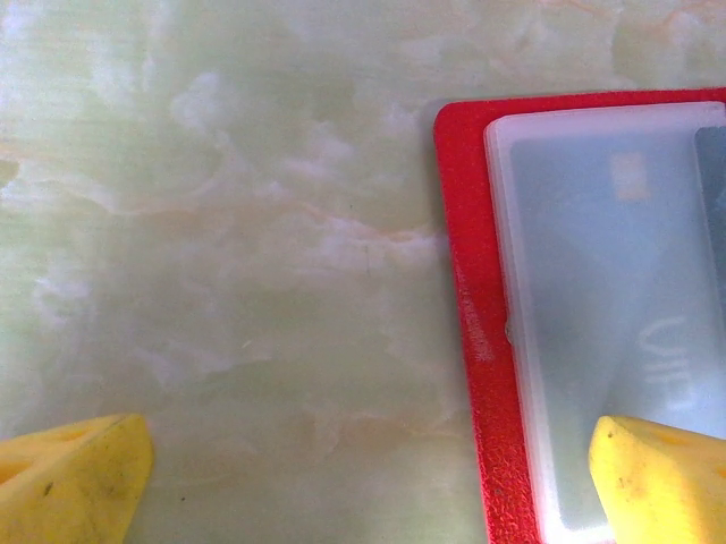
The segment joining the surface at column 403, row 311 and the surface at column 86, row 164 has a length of 8 cm.
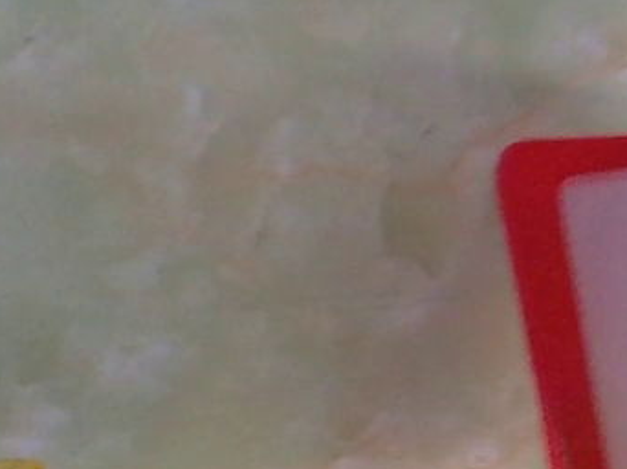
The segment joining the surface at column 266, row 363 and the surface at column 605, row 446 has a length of 7 cm.
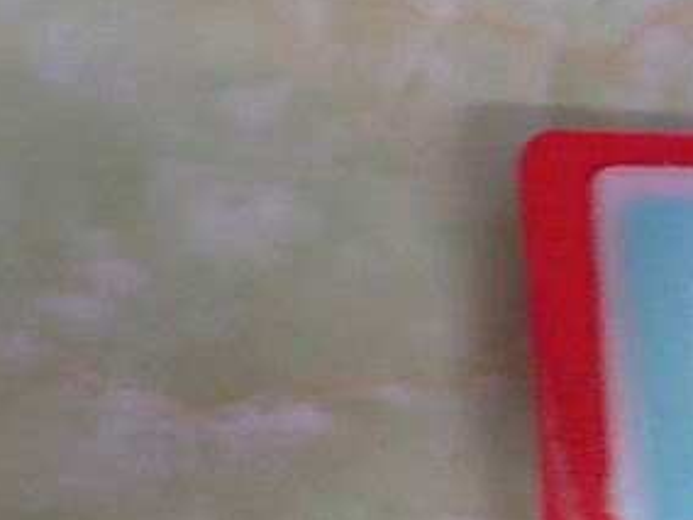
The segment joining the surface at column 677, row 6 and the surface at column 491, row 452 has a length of 8 cm.
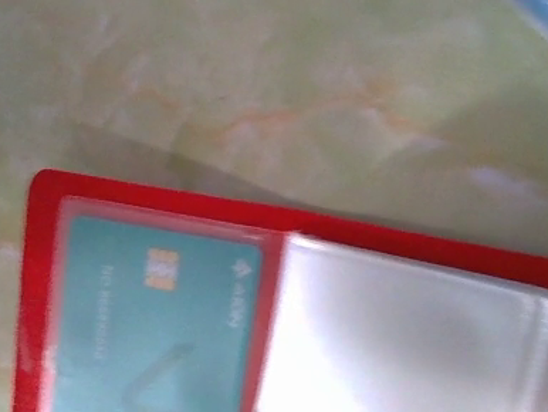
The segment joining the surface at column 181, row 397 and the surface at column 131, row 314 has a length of 3 cm.
